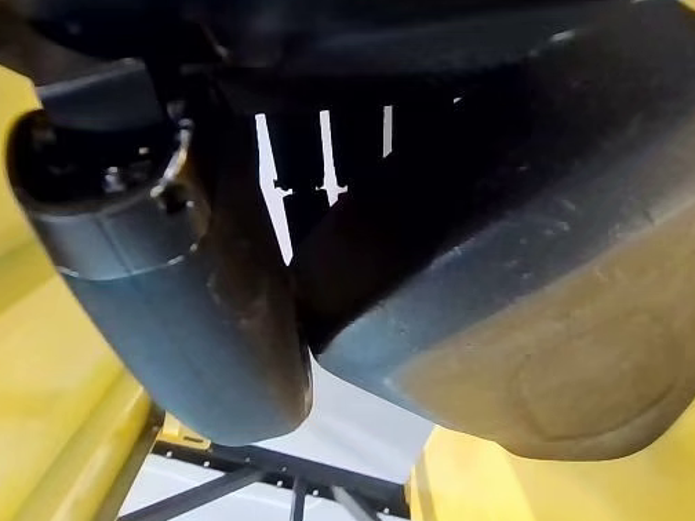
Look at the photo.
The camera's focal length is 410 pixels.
the spot at (461, 57) distance from lens: 6.2 centimeters
the spot at (233, 215) distance from lens: 6.6 centimeters
the spot at (221, 77) distance from lens: 6.1 centimeters
the spot at (196, 228) distance from lens: 6.0 centimeters
